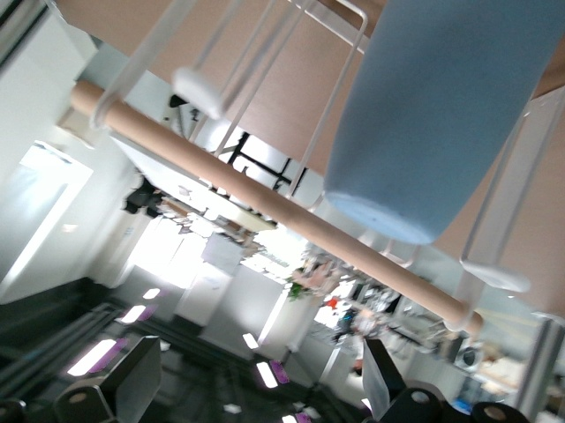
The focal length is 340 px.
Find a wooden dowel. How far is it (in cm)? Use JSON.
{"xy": [266, 198], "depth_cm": 17.4}
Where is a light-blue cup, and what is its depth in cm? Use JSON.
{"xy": [441, 123], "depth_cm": 12.6}
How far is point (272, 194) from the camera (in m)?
0.176
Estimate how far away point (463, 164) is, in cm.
12.9
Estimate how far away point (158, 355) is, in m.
0.149
